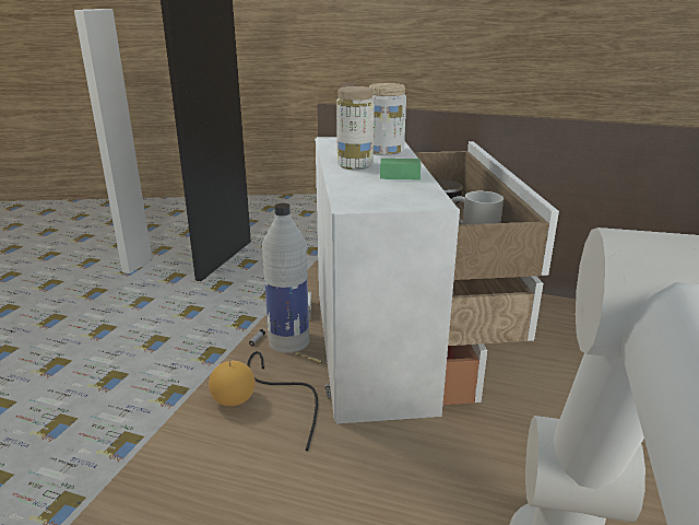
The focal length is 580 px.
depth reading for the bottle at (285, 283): 115.8cm.
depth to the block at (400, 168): 101.2cm.
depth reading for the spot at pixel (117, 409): 222.1cm.
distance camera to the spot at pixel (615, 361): 50.9cm.
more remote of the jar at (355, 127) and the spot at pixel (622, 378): The jar at (355, 127).
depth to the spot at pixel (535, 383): 113.5cm.
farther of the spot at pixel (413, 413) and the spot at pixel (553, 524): The spot at pixel (413, 413).
